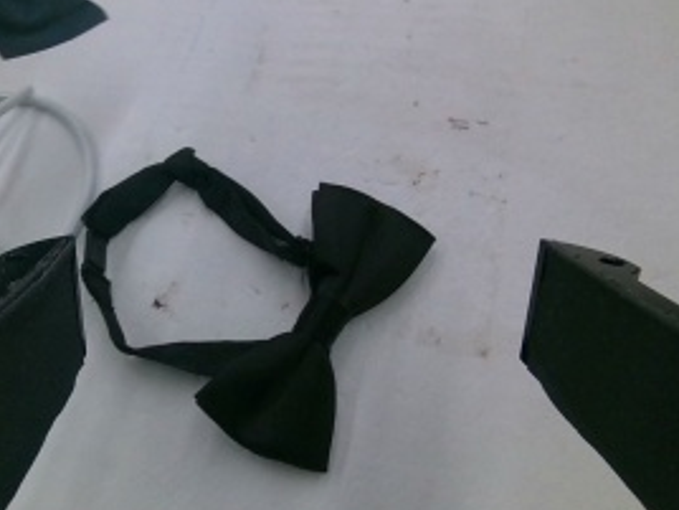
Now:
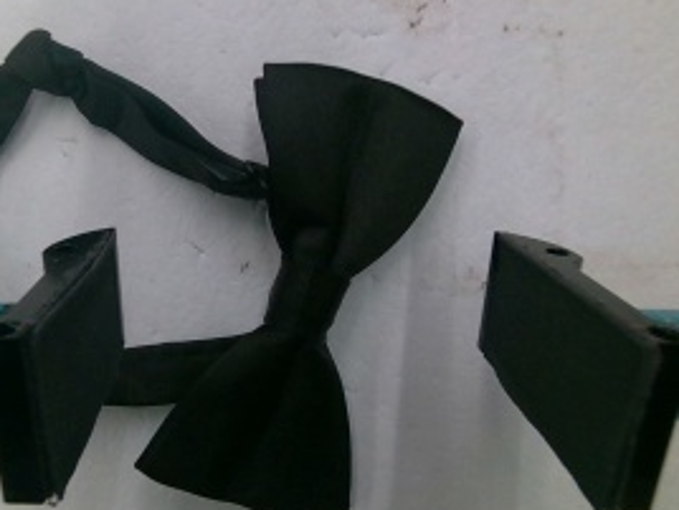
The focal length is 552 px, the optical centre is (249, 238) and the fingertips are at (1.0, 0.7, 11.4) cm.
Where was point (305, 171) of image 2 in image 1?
[333, 242]
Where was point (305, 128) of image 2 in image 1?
[338, 219]
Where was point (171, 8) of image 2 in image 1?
[268, 152]
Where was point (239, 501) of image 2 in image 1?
[250, 445]
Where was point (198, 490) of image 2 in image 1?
[226, 428]
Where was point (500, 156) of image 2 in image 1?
[459, 264]
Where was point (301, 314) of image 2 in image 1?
[317, 326]
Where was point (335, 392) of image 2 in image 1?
[330, 386]
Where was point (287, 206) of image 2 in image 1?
[319, 262]
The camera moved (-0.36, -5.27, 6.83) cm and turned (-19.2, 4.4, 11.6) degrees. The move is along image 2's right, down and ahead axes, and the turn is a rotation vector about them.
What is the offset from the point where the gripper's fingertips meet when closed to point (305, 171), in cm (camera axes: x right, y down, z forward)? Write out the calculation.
Same point in image 1: (333, 242)
Lens distortion: small
Corrected for the turn = (333, 242) rotated by (19.2, -4.4, -11.6) degrees = (273, 38)
Shift in y = 38 − 171 = -133 px
Pixels from centre = 38 − 238 = -200 px
Depth = (focal length × move down − pixels from centre × move ahead) ÷ shift = (552 × (-5.27) − (-200) × 6.83) ÷ (-133) = (-2909.04 − (-1366)) ÷ (-133) = -1543.04 ÷ (-133) = 11.6 cm
Right of the camera = (x − centre x) × depth ÷ focal length = (305 − 249) × 11.6 ÷ 552 = 1.2 cm
Down from the camera = (y − centre y) × depth ÷ focal length = (171 − 238) × 11.6 ÷ 552 = -1.4 cm
From the fingertips = (right, down, depth) − fingertips = (1.2, -1.4, 11.6) − (1.0, 0.7, 11.4) = (0.2, -2.1, 0.2) cm
Would the fingertips close on that exact spot? no
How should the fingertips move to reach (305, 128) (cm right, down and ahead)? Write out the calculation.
Same point in image 1: (338, 219)
Lens distortion: small
Corrected for the turn = (338, 219) rotated by (19.2, -4.4, -11.6) degrees = (274, 12)
Shift in y = 12 − 128 = -116 px
Pixels from centre = 12 − 238 = -226 px
Depth = (focal length × move down − pixels from centre × move ahead) ÷ shift = (552 × (-5.27) − (-226) × 6.83) ÷ (-116) = (-2909.04 − (-1543.58)) ÷ (-116) = -1365.46 ÷ (-116) = 11.8 cm
Right of the camera = (x − centre x) × depth ÷ focal length = (305 − 249) × 11.8 ÷ 552 = 1.2 cm
Down from the camera = (y − centre y) × depth ÷ focal length = (128 − 238) × 11.8 ÷ 552 = -2.4 cm
From the fingertips = (right, down, depth) − fingertips = (1.2, -2.4, 11.8) − (1.0, 0.7, 11.4) = (0.2, -3.1, 0.4) cm
Would the fingertips close on that exact spot? no
